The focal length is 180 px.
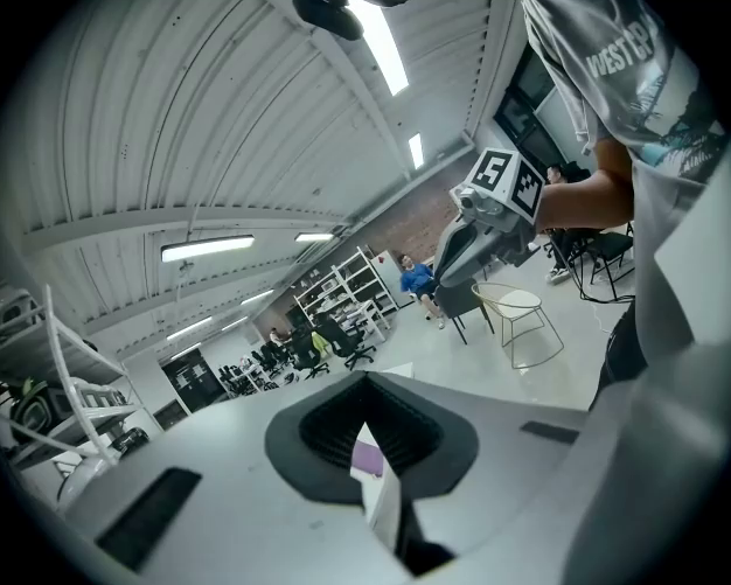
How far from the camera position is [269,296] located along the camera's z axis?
5.362 meters

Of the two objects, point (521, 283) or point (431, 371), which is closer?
point (431, 371)

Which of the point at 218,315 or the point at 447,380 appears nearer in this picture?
the point at 447,380

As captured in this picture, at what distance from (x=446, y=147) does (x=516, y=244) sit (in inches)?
193.22

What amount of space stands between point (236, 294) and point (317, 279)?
8.298 ft

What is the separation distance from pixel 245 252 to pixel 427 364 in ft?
12.026

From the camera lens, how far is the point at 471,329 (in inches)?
80.28

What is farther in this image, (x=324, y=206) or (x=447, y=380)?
(x=324, y=206)

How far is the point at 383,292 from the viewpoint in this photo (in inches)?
189.54

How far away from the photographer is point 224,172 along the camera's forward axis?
1286mm

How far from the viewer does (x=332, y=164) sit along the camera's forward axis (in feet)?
7.246

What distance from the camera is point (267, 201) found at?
2156 mm

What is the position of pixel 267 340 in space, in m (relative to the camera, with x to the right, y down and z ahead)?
(-3.425, 1.707, 5.640)

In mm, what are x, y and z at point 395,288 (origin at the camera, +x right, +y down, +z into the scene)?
(779, -91, 4556)

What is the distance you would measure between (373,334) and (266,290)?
143.36 inches

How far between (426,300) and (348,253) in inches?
124.52

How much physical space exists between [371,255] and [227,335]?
552.7cm

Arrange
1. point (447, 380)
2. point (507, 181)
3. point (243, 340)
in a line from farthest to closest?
point (243, 340)
point (447, 380)
point (507, 181)

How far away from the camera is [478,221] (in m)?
0.210

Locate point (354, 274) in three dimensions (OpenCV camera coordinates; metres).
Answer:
(-0.313, -0.494, 4.912)

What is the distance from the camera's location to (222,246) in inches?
70.30

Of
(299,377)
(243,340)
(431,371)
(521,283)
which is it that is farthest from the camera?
(243,340)

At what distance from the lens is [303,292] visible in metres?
5.439
